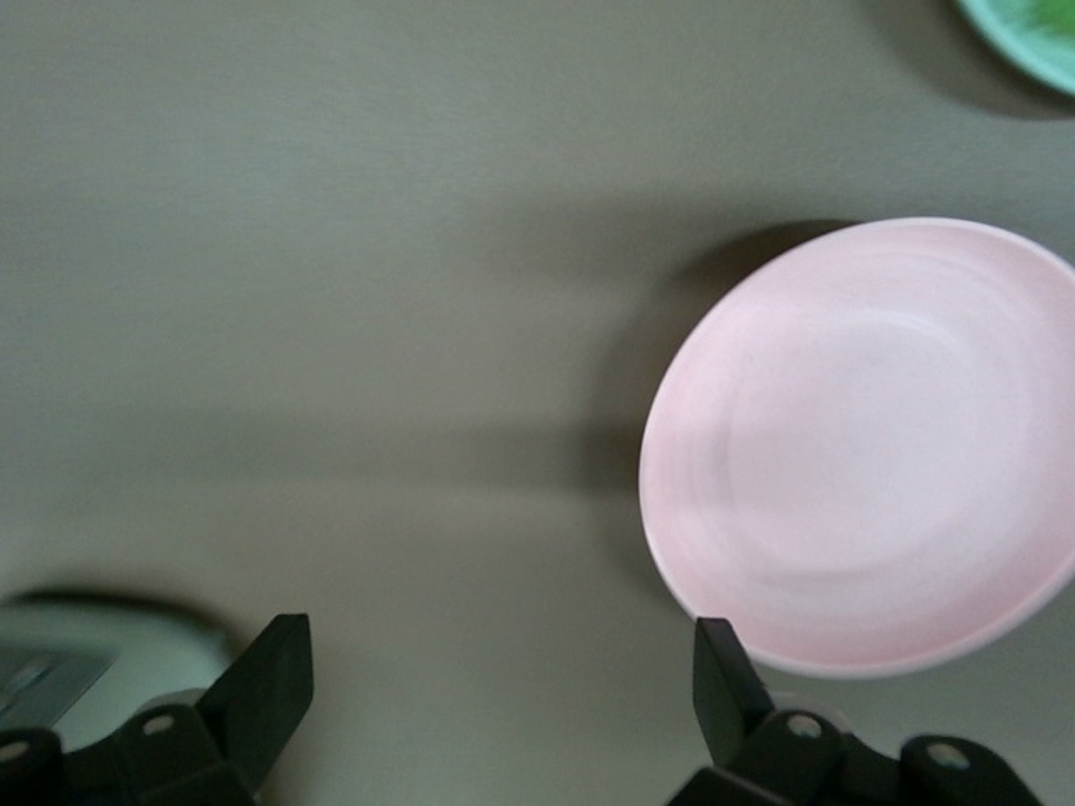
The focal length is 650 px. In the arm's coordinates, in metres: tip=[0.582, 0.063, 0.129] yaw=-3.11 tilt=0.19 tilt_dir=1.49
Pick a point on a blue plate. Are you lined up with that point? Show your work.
Blue plate: at (1043, 51)
Where the gripper would land: (524, 478)
Gap right in the image ≈ 0.180 m
Gap up in the image ≈ 0.158 m
Image right, in the arm's axes = (cos(yaw), sin(yaw)) = (cos(-3.11), sin(-3.11)) = (-1.000, -0.032)
Image up, in the arm's axes = (-sin(yaw), cos(yaw)) = (0.032, -1.000)
Move = gap right × image right + gap up × image up = 0.180 × (-1.000, -0.032) + 0.158 × (0.032, -1.000) = (-0.175, -0.164) m
New position = tip + move = (0.582, 0.063) + (-0.175, -0.164) = (0.407, -0.101) m
Length of the move = √((-0.175)² + (-0.164)²) = 0.240 m
Lined up (within 0.02 m)? 0.240 ≥ 0.02, so no
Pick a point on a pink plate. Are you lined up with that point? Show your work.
Pink plate: at (857, 486)
Where the gripper would land: (524, 478)
Gap right in the image ≈ 0.143 m
Gap up in the image ≈ -0.006 m
Image right, in the arm's axes = (cos(yaw), sin(yaw)) = (cos(-3.11), sin(-3.11)) = (-1.000, -0.032)
Image up, in the arm's axes = (-sin(yaw), cos(yaw)) = (0.032, -1.000)
Move = gap right × image right + gap up × image up = 0.143 × (-1.000, -0.032) + (-0.006) × (0.032, -1.000) = (-0.143, 0.001) m
New position = tip + move = (0.582, 0.063) + (-0.143, 0.001) = (0.439, 0.064) m
Length of the move = √((-0.143)² + 0.001²) = 0.143 m
Lined up (within 0.02 m)? 0.143 ≥ 0.02, so no
